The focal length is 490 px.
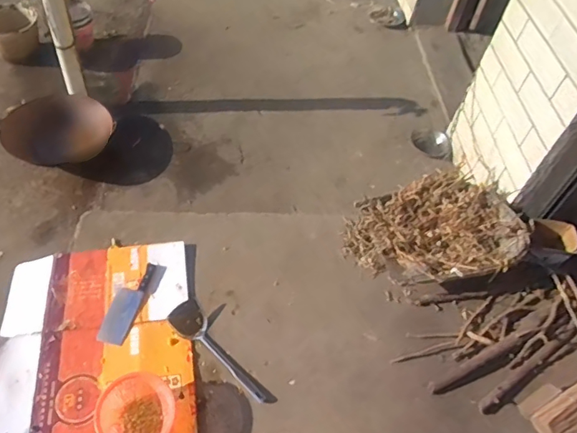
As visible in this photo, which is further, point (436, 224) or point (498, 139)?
point (498, 139)

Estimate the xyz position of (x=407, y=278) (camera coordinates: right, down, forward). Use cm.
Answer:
(36.1, 19.1, 156.1)

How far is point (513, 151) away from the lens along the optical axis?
73.62 inches

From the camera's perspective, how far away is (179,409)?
50.86 inches

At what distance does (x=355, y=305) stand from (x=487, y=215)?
578mm

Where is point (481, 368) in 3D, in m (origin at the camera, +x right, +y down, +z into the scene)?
(0.551, 0.440, 1.497)

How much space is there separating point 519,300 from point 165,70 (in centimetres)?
194.3

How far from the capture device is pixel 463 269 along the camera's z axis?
160.4 centimetres

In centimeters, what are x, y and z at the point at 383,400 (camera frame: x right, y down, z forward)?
(25.3, 50.0, 137.5)

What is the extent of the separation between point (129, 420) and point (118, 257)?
549mm

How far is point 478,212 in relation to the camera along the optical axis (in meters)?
1.79

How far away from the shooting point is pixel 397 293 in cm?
163.9

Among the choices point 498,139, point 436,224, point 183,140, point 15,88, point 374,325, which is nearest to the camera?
point 374,325

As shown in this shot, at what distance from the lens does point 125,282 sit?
5.061 feet

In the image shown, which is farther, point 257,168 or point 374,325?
point 257,168

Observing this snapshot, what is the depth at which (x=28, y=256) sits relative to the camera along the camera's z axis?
65.73 inches

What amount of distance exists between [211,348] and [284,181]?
83.0 cm

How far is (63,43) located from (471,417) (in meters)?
2.03

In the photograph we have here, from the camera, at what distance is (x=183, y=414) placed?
1288 millimetres

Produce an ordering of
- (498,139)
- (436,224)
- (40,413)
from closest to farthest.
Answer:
1. (40,413)
2. (436,224)
3. (498,139)

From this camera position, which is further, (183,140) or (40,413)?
(183,140)

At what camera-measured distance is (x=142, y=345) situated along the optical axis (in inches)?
55.06

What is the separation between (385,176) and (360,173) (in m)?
0.11
